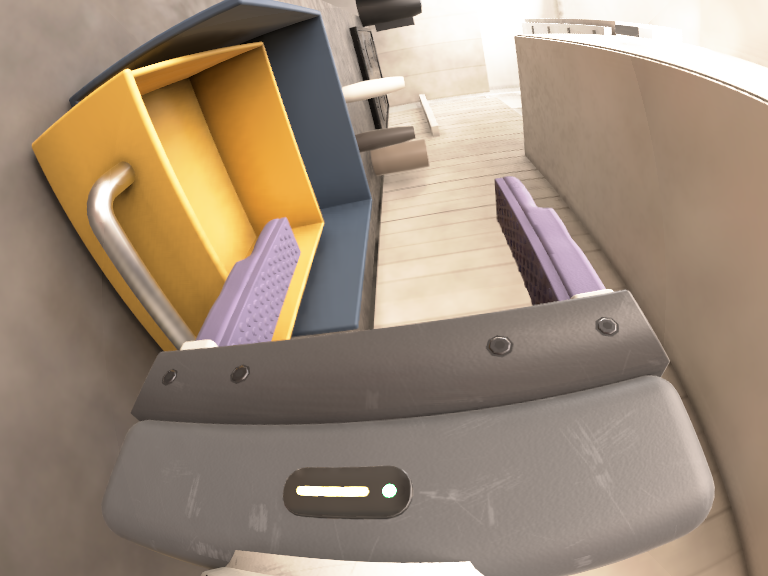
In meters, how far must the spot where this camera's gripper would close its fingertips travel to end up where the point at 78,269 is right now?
0.178

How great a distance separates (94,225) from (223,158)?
0.219 metres

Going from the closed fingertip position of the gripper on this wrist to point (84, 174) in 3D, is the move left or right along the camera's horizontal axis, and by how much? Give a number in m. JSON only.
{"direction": "left", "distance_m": 0.148}

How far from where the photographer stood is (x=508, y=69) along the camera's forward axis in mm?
2665

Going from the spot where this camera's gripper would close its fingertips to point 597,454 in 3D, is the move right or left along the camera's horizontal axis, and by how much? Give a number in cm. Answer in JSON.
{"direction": "right", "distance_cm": 2.6}

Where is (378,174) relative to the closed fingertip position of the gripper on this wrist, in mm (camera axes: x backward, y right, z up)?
(-1170, -24, 402)

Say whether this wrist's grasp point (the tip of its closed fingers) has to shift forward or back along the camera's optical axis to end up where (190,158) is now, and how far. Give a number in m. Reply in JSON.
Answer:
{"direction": "forward", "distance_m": 0.104}

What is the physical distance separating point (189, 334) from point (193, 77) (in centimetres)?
23.9

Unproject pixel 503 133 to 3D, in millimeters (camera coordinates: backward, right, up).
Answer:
(-1664, 616, 797)

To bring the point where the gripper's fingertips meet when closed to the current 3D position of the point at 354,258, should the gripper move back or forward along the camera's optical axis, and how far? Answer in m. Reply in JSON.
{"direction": "forward", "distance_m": 0.163}

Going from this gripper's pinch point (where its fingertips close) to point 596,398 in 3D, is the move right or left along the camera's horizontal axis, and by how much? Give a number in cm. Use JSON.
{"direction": "right", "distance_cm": 2.9}

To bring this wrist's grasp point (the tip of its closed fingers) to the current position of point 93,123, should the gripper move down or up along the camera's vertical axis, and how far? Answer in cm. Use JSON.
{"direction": "up", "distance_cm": 4.2}

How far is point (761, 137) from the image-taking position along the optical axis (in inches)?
9.52

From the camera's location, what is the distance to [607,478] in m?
0.037

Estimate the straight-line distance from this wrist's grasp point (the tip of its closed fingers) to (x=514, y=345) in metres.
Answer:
0.102

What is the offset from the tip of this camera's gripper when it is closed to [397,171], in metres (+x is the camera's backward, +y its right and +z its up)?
(-1.160, 0.048, 0.411)

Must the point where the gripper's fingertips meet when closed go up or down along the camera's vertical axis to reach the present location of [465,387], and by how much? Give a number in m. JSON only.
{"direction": "down", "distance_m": 0.046}

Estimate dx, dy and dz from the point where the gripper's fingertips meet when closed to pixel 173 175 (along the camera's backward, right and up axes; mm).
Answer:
(18, -94, 18)

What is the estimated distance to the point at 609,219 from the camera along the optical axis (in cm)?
77.2

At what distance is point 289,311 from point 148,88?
18.7cm
